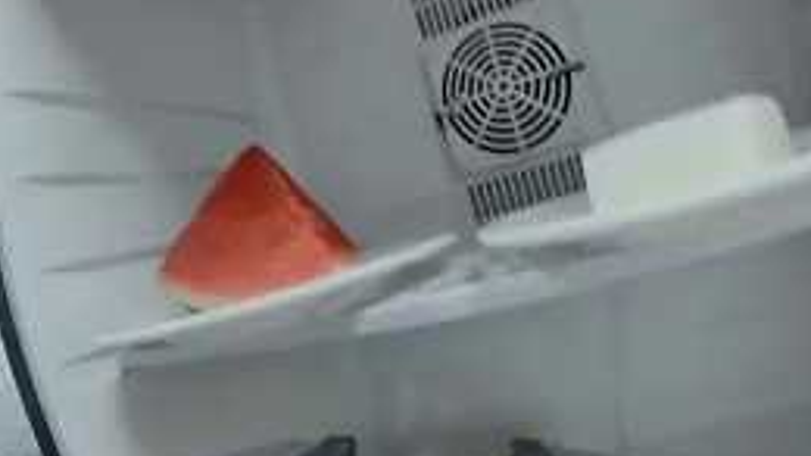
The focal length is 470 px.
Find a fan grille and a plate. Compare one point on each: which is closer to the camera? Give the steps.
Fan grille: at (506, 79), depth ≈ 28.6 cm
Plate: at (347, 292), depth ≈ 13.2 cm
Compare the depths: 13.2 < 28.6
Answer: plate
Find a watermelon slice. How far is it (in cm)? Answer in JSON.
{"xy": [257, 235], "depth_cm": 17.7}
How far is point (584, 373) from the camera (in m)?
0.293
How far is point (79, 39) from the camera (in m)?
0.197
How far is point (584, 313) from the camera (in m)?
0.290
